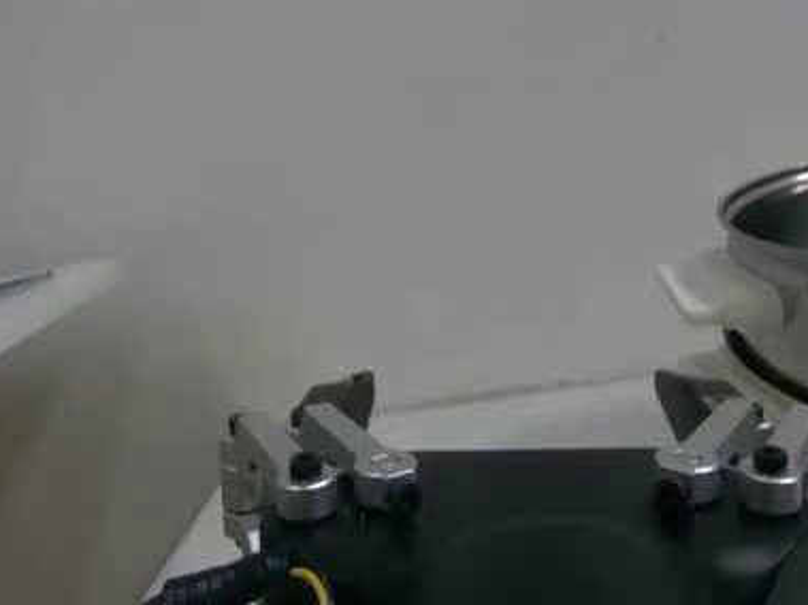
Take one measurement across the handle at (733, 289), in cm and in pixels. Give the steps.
Physical size ≈ 5.5 cm
Opposite edges: (666, 289), (777, 289)
Size in pixels = 777 - 666 = 111 px
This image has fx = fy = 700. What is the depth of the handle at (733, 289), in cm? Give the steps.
Depth = focal length · physical size / size in pixels = 700 · 5.5 / 111 = 34.7 cm
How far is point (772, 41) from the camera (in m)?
0.63
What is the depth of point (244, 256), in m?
0.68
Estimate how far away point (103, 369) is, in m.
0.70
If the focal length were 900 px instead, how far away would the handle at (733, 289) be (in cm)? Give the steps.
Depth = focal length · physical size / size in pixels = 900 · 5.5 / 111 = 44.6 cm
